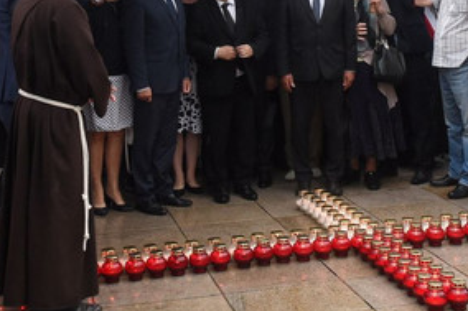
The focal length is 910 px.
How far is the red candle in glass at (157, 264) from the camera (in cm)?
547.7
